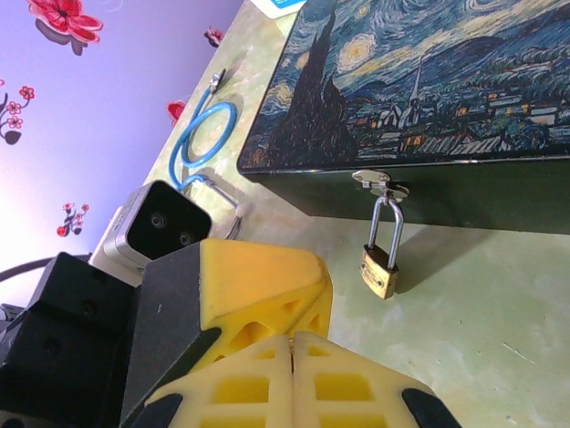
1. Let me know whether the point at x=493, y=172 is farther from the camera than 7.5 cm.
yep
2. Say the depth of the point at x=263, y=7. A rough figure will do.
53 cm
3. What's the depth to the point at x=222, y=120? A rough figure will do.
52 cm
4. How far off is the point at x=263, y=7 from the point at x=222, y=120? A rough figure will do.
18 cm
